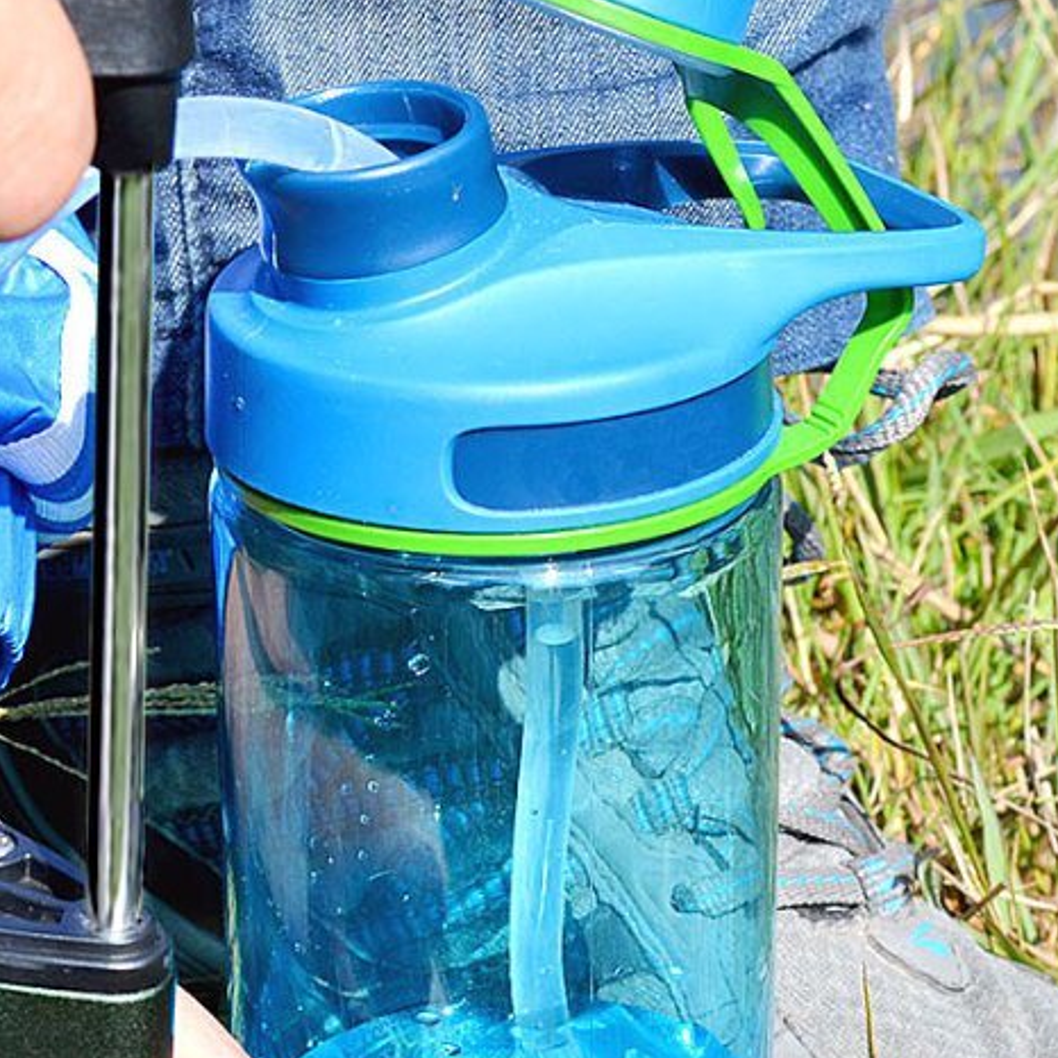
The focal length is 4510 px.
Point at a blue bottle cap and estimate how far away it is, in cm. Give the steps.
Location: (521, 330)
Edge pixels: (214, 371), (977, 262)
Apparent size = √((977 − 214)² + (371 − 262)²) = 771 px
True size ≈ 10.3 cm
Depth = focal length × true size / apparent size = 4510 × 10.3 / 771 = 60.3 cm
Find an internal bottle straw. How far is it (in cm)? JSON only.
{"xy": [550, 981], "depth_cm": 68.4}
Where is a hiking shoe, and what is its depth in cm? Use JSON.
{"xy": [843, 963], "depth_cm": 79.2}
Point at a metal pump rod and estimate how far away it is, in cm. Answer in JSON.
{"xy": [123, 443], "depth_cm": 55.4}
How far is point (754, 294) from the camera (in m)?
0.604
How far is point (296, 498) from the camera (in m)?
0.608
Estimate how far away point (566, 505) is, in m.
0.605
